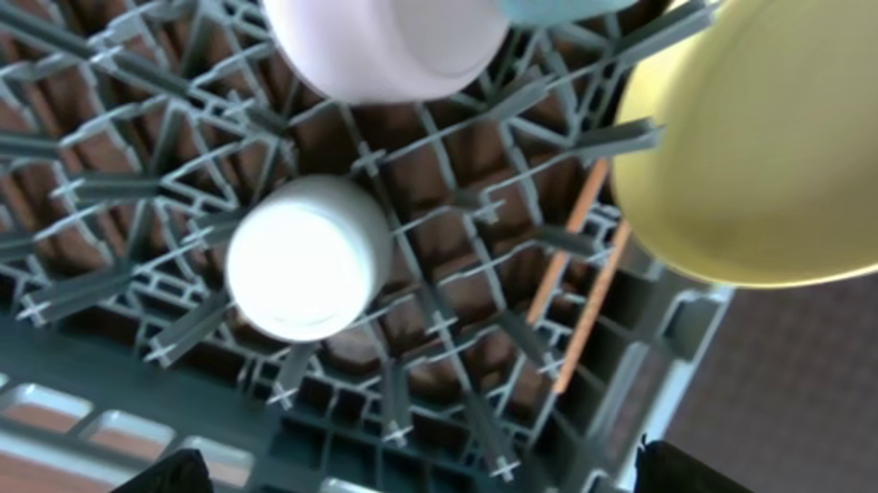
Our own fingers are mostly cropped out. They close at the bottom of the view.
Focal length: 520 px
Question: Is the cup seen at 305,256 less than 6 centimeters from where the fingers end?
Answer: No.

